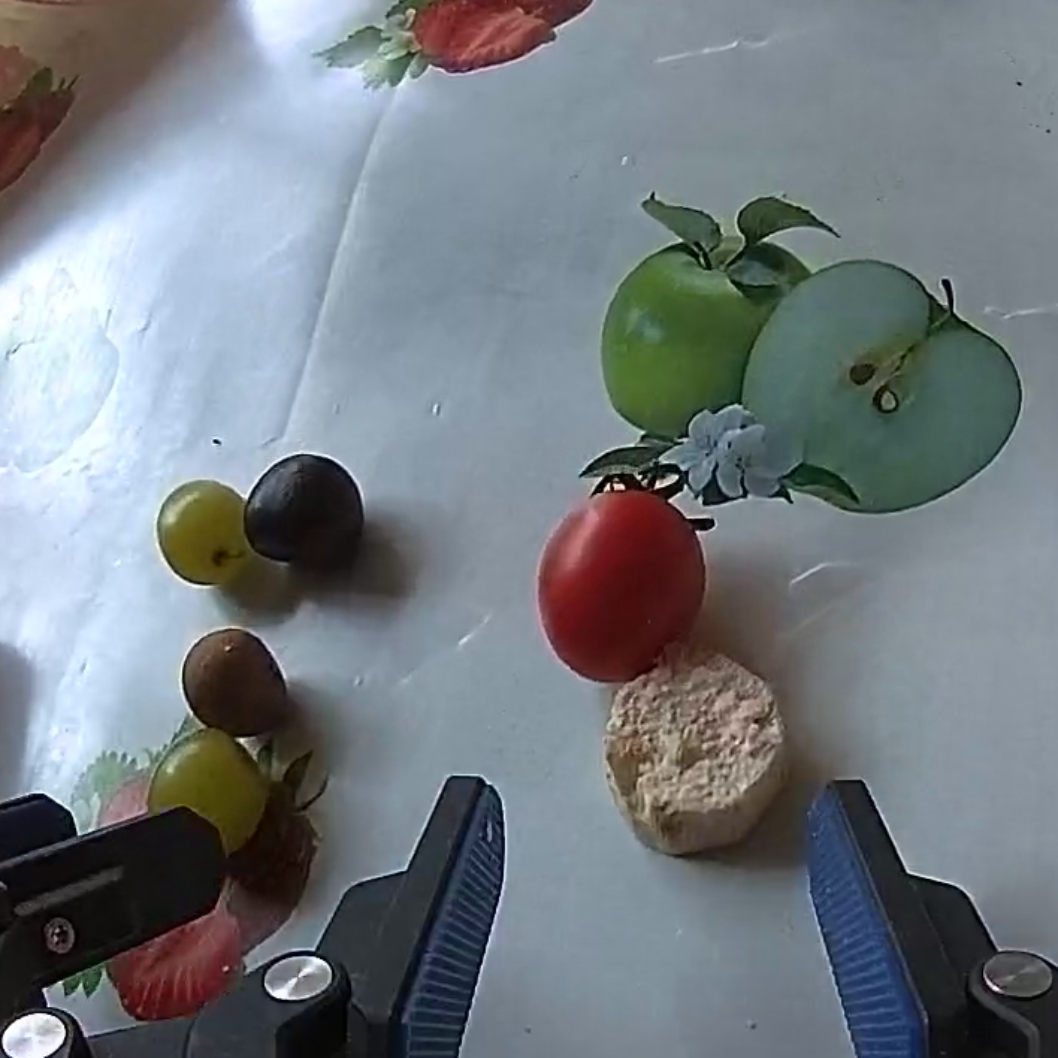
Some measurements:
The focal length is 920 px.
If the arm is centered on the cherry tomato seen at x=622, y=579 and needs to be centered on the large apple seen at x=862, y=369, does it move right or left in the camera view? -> right
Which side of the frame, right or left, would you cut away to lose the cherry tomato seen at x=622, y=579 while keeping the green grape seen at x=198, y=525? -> right
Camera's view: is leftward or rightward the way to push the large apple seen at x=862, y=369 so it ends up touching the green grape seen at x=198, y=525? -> leftward
